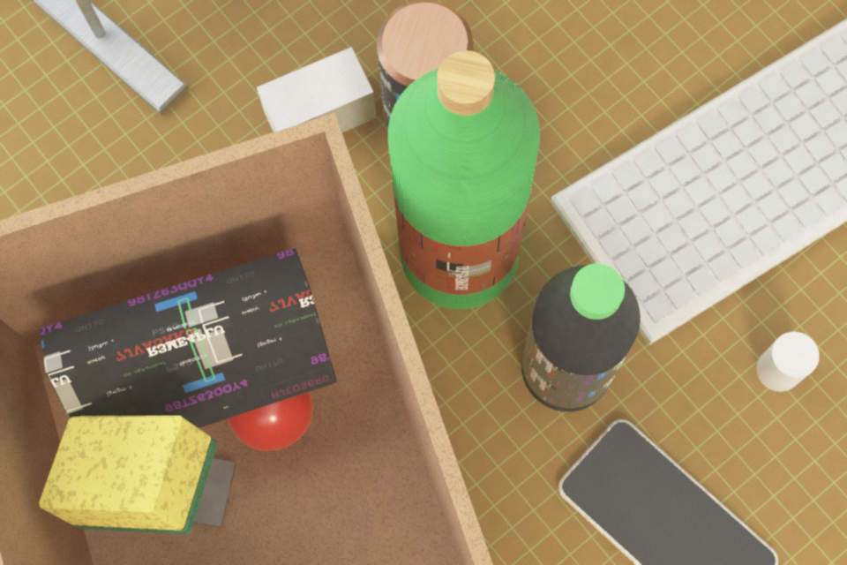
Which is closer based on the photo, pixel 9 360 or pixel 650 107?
pixel 9 360

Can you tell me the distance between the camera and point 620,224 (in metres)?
1.009

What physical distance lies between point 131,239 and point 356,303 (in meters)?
0.197

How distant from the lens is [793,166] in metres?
1.017

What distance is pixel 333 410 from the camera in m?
0.986

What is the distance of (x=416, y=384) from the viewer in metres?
0.769

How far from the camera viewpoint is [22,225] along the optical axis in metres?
0.798

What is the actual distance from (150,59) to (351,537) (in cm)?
39.4

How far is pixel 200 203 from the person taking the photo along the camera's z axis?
2.796 ft

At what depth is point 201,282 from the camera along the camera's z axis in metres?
0.872

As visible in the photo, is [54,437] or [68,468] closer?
[68,468]

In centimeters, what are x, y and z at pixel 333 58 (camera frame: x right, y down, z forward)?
(-6.6, -16.4, 101.1)

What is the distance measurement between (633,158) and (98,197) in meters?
0.413

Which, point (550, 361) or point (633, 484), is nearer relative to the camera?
point (550, 361)

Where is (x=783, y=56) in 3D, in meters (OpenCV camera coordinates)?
(0.277, -0.174, 1.059)

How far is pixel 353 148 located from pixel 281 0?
0.137m

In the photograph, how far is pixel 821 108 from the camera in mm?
1029

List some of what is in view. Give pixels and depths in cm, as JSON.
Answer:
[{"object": "cylinder", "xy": [787, 361], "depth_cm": 94.4}, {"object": "bottle", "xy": [462, 179], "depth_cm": 77.0}]
